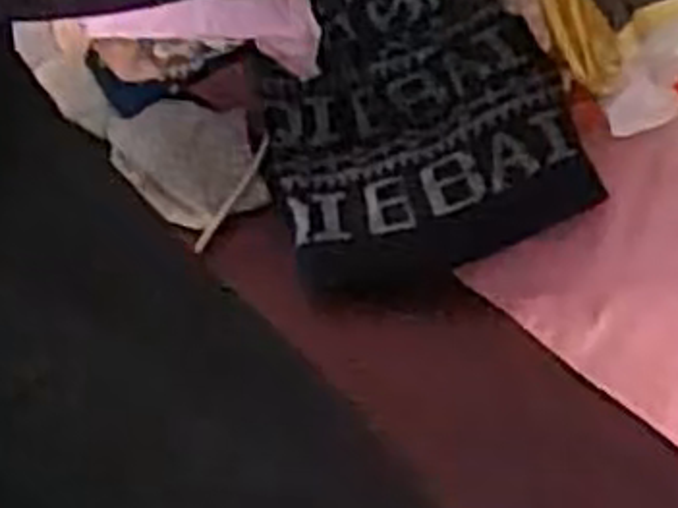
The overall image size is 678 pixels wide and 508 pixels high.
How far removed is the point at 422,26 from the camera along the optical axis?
72.9 cm

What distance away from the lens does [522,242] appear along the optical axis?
0.741 meters

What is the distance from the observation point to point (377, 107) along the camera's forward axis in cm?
76.1

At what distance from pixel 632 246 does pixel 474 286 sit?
90 millimetres

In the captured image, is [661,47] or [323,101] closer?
[661,47]

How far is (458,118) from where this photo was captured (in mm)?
734

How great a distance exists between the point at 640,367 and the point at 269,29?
0.270m

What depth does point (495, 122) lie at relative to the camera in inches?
28.61

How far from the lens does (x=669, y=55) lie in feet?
2.316

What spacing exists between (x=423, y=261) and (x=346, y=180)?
0.062 m

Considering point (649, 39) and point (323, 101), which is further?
point (323, 101)

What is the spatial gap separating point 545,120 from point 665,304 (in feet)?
0.381

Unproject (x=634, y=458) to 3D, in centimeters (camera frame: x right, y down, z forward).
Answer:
(15.6, 10.8, 71.5)

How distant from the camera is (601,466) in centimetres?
72.4

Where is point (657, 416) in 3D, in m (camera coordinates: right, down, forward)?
(0.167, 0.085, 0.708)

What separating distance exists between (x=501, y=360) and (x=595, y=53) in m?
0.180

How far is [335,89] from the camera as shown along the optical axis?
77.2 centimetres

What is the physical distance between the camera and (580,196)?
724 mm

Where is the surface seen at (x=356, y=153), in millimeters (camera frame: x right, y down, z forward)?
(10, -56, 759)

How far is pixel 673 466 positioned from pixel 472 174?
185mm
